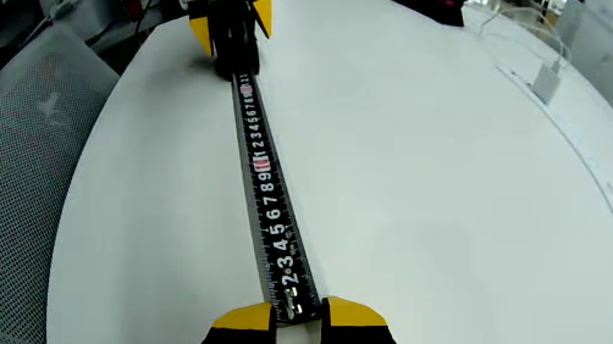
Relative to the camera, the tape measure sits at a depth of 5.1in.
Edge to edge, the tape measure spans 1.0in.
